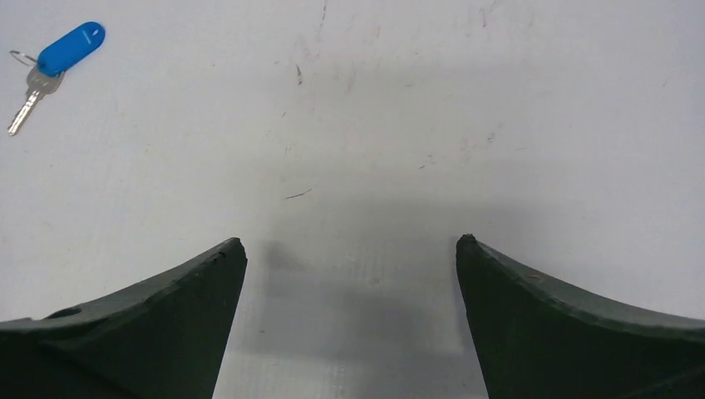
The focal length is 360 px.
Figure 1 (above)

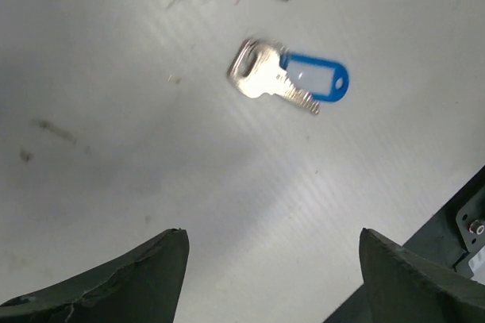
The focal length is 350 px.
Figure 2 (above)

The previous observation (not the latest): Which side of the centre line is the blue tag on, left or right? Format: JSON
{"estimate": "left"}
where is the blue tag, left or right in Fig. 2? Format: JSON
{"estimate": "right"}
